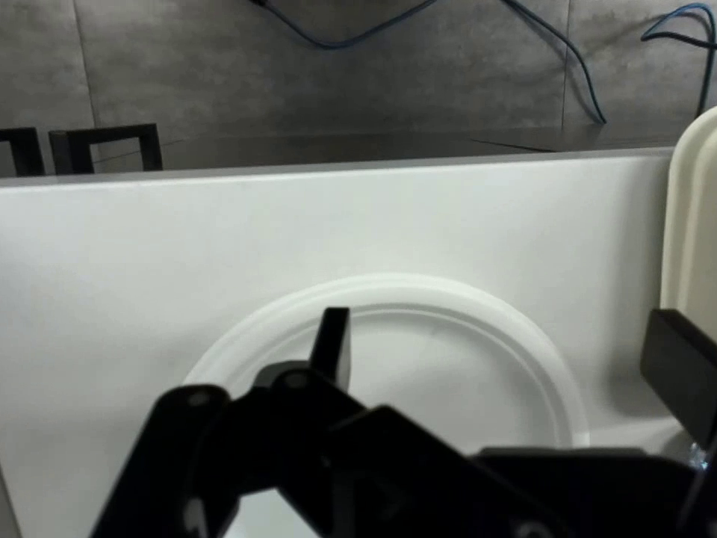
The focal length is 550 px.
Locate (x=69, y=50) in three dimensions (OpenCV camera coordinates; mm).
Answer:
(-489, -372, 967)

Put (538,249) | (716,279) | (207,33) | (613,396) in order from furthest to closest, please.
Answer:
(207,33), (613,396), (538,249), (716,279)

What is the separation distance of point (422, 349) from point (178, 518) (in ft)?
0.654

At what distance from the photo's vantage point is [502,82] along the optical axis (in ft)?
3.266

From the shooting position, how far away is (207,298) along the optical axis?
0.842 feet

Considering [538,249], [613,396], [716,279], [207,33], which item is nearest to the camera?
[716,279]

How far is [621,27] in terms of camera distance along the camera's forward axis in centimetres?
98.4

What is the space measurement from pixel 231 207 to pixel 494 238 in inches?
4.86

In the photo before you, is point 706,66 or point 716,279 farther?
point 706,66

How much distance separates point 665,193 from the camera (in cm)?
26.5

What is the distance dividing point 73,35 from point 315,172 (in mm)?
921

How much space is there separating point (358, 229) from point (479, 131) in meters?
0.833

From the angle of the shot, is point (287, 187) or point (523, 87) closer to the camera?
point (287, 187)

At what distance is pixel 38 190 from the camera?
9.35 inches

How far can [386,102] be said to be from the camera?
989 mm

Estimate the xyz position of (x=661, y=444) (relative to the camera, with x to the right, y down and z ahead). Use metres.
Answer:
(0.177, 0.103, 0.309)

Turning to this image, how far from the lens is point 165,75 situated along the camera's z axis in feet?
3.187

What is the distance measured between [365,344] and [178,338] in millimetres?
88

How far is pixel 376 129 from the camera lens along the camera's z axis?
1.000 meters

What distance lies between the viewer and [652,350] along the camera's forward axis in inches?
5.95

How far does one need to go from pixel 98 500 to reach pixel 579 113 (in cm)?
101.7

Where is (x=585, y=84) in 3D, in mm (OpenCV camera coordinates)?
(429, -349, 1013)

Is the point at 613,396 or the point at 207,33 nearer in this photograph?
the point at 613,396
